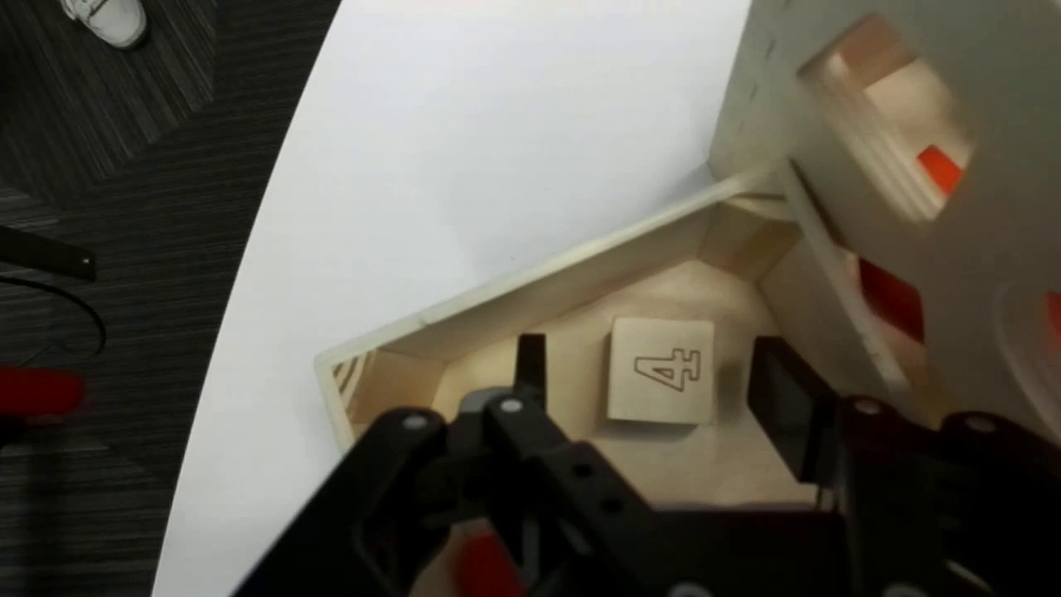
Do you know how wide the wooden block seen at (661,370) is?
0.032 m
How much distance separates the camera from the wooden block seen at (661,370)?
0.189 m
